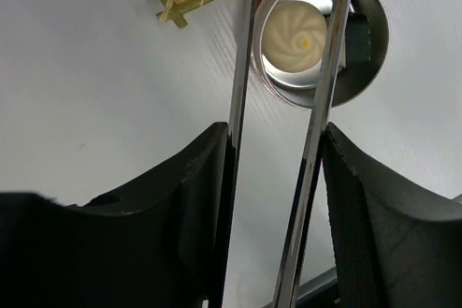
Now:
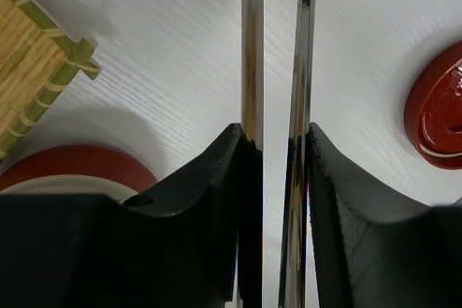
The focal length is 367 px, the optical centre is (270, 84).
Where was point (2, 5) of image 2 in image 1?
out of view
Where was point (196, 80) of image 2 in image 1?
out of view
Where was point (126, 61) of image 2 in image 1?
out of view
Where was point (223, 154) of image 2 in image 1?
on the gripper
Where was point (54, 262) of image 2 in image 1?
on the gripper
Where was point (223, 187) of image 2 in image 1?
on the gripper
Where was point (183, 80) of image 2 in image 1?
out of view
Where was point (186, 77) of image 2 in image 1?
out of view
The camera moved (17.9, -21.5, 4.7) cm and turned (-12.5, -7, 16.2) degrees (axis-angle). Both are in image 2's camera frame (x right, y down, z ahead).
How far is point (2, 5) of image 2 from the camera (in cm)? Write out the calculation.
Match in image 1: out of view, so can't triangulate
Depth by eye: about 18.6 cm
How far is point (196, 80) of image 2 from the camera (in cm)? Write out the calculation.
Match in image 1: out of view, so can't triangulate
Depth by eye: about 24.2 cm
